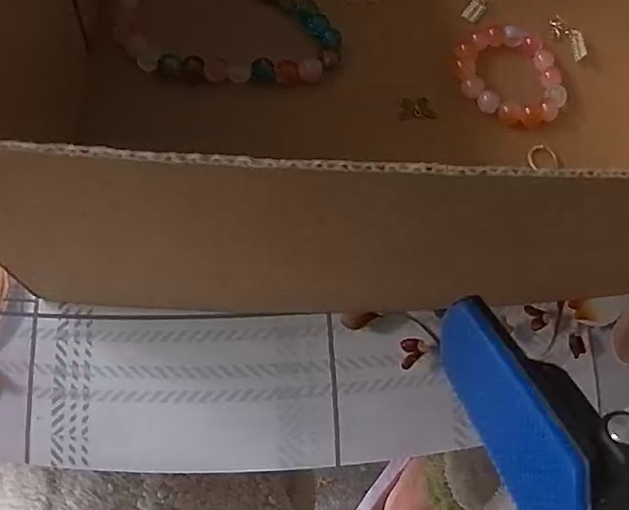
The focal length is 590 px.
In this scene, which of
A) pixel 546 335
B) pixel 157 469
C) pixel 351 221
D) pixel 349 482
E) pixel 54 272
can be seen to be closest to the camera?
pixel 351 221

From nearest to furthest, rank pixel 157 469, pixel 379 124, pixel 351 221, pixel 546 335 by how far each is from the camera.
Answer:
pixel 351 221
pixel 157 469
pixel 546 335
pixel 379 124

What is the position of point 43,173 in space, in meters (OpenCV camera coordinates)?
(-0.047, -0.013, 0.092)

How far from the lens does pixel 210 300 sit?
6.78 inches

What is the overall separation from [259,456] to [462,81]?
0.17 meters

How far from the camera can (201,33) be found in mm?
230

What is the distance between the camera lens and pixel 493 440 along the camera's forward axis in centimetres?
9.6

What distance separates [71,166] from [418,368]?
0.14 m

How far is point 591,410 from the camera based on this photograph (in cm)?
8.2

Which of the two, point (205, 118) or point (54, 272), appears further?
point (205, 118)

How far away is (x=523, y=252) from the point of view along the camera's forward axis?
13.6 cm

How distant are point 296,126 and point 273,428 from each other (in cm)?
11.2

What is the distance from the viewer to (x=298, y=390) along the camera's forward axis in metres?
0.19

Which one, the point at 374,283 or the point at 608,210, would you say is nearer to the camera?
the point at 608,210

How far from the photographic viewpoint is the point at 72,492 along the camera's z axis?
0.636 ft

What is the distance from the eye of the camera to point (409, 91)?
23.2 cm

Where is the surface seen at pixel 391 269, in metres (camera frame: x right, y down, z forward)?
(0.019, 0.004, 0.144)

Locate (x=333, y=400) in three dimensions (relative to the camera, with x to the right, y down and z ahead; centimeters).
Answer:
(0.7, 4.8, 18.8)

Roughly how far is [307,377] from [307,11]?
150 mm

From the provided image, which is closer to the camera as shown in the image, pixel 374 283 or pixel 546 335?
pixel 374 283

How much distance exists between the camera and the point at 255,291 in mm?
163

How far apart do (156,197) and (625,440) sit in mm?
88

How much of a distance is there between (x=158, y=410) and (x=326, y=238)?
0.10 metres
